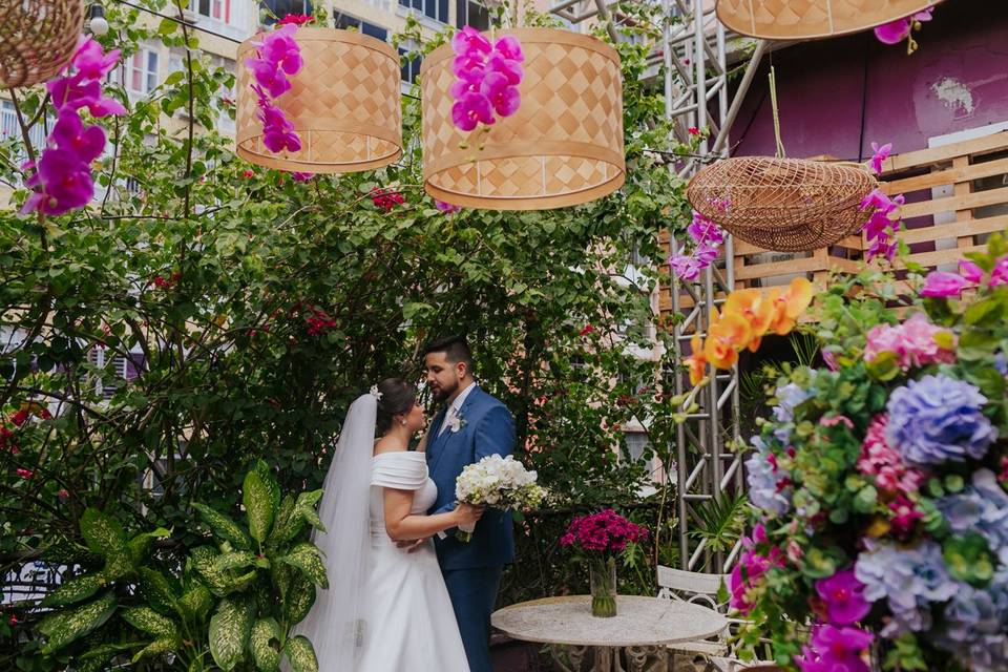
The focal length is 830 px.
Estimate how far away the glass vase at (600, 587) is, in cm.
363.1
